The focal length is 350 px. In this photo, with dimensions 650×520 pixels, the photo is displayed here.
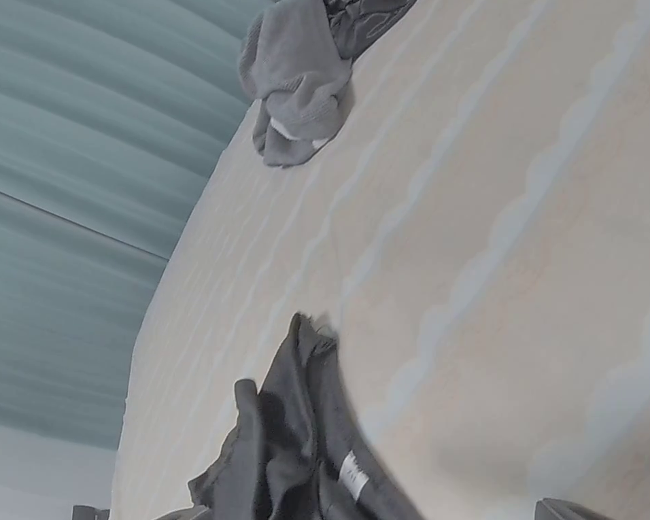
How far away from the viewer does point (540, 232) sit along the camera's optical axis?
0.12 metres

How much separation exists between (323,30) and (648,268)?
0.44 m

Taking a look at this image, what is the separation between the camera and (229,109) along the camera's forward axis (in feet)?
4.71

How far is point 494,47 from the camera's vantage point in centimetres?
19.9

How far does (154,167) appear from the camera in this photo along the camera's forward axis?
57.29 inches

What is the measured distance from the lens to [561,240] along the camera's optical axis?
0.11 metres

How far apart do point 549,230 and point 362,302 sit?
10.8cm

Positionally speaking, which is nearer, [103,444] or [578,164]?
[578,164]

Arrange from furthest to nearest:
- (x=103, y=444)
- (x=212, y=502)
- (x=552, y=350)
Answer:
(x=103, y=444), (x=212, y=502), (x=552, y=350)

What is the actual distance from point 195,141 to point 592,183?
5.130 feet

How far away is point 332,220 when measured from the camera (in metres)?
0.27

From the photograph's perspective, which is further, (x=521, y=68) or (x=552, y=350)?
(x=521, y=68)

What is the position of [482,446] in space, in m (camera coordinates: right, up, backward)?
(0.055, -0.064, -0.103)

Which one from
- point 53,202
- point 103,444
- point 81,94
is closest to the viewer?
point 81,94

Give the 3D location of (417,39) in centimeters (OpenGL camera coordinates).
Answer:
(7.8, 20.6, -30.0)

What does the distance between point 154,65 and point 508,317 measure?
5.216ft

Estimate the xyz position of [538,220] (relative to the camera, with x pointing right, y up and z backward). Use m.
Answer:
(0.083, 0.019, -0.126)

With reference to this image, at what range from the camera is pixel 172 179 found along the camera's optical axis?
1.50 meters

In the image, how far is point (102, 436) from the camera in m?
2.02

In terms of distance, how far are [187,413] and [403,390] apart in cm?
35.4

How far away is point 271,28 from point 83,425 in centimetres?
255.1

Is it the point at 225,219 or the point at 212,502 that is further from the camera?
the point at 225,219

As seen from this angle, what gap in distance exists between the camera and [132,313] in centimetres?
171.6
